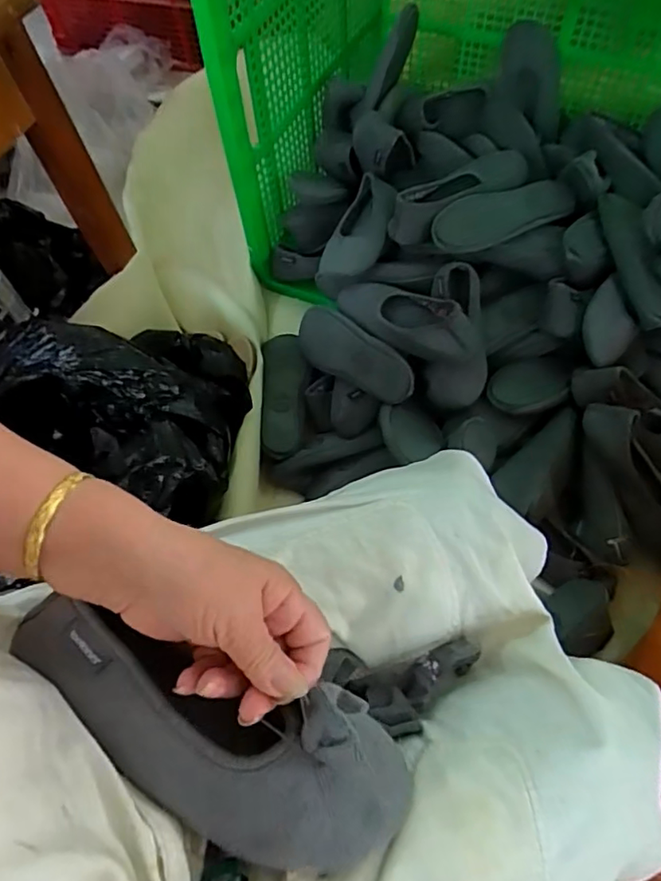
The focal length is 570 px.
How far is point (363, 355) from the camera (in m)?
0.860
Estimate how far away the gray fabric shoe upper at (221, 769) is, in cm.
30.2
